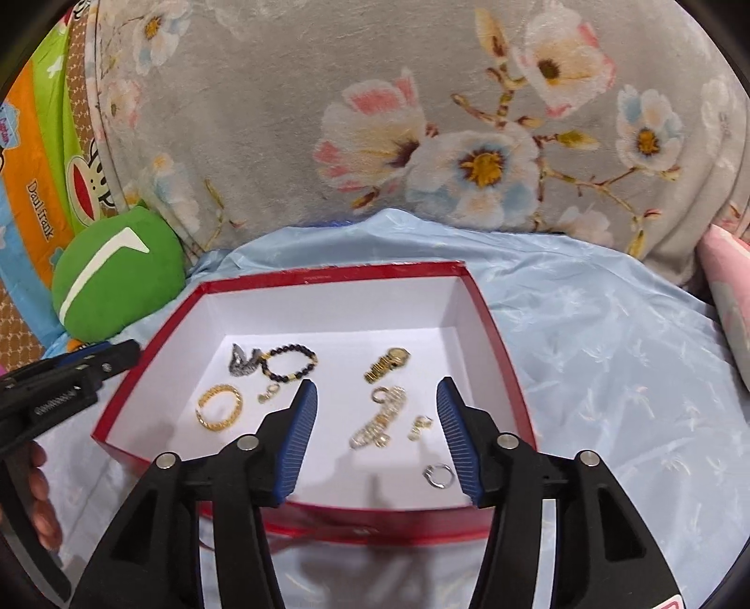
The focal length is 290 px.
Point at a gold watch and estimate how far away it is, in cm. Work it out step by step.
Position in the image: (388, 363)
Endpoints: (363, 376), (407, 351)
Span in the image = √((407 - 363)² + (376 - 351)²) = 51 px
Physical span ≈ 5.3 cm
Distance from the camera = focal length · physical span / span in the image = 290 · 5.3 / 51 = 30.1 cm
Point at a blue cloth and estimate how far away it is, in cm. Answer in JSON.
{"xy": [610, 352], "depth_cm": 27.7}
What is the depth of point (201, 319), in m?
0.322
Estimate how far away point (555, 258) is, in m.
0.390
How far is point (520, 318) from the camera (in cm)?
33.9
